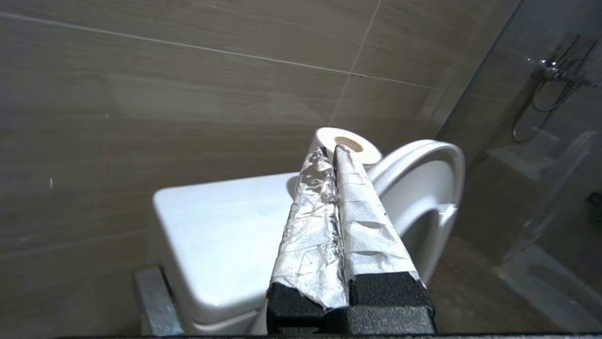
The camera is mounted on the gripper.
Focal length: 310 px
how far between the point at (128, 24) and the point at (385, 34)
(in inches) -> Just about 16.2in.
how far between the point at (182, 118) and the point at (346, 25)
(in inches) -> Just about 11.8in.
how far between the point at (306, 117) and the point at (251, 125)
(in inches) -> Just about 4.4in.
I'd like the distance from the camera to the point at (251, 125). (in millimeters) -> Around 512mm.
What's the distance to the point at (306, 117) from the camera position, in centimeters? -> I'd say 56.9cm.
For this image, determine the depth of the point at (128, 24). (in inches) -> The depth is 13.6in.
